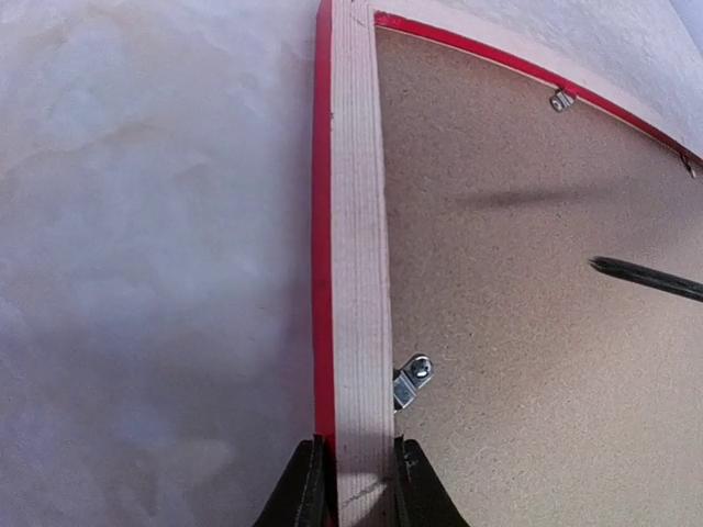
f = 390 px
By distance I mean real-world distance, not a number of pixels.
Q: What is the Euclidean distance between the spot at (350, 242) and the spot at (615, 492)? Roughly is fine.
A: 156 millimetres.
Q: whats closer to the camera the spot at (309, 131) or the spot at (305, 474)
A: The spot at (305, 474).
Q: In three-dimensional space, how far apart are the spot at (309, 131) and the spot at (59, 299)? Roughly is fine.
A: 90 millimetres.
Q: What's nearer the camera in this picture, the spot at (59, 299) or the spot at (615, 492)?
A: The spot at (59, 299).
